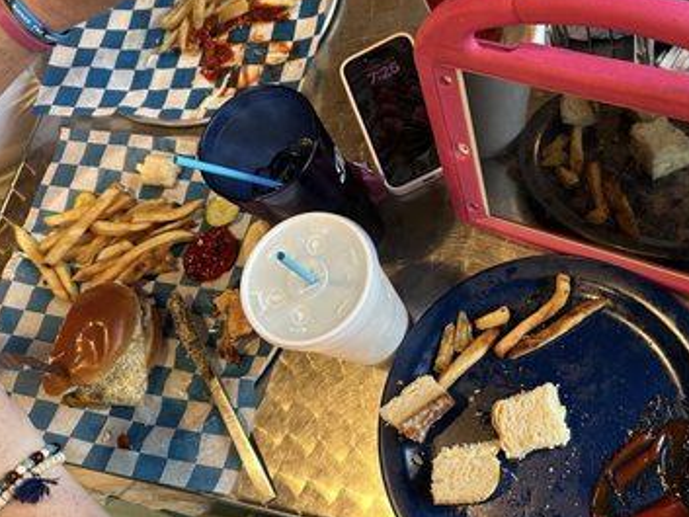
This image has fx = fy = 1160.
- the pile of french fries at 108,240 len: 15.3 centimeters
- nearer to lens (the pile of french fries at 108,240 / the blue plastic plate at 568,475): the blue plastic plate
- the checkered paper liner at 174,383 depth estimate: 97.9 centimeters
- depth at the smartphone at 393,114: 97.9 centimeters
